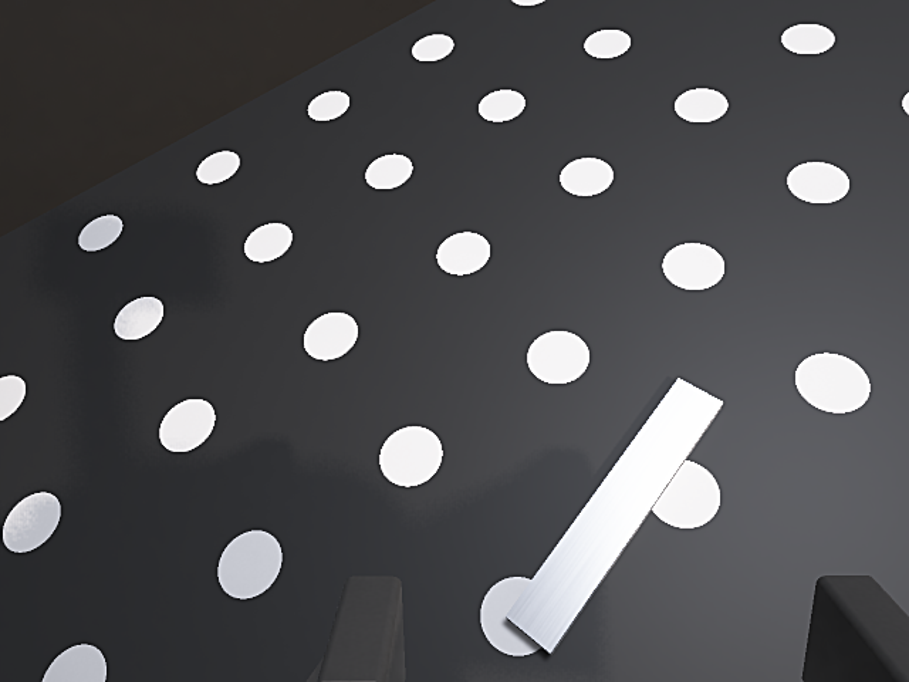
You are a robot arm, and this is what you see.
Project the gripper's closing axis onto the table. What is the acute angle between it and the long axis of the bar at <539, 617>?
50 deg
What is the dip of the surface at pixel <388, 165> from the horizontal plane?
0 deg
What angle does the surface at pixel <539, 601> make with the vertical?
90 deg
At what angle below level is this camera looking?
56 deg
